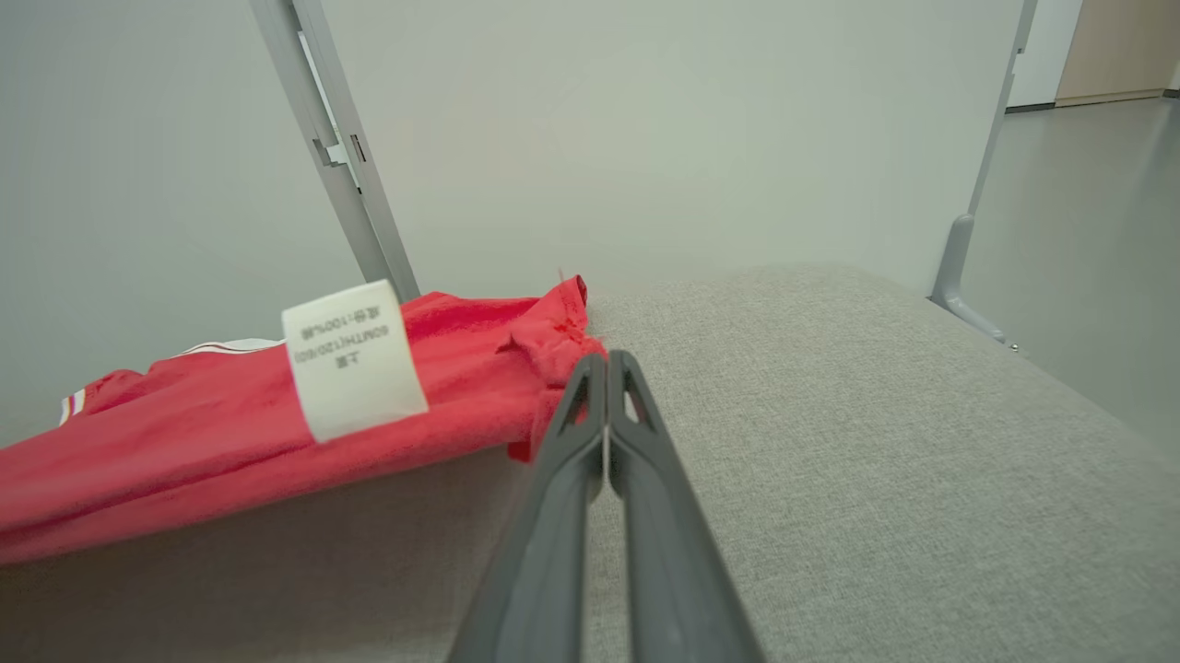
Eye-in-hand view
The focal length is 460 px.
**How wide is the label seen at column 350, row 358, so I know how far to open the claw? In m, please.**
Probably around 0.026 metres.

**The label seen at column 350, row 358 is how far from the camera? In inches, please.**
Its depth is about 4.0 inches.

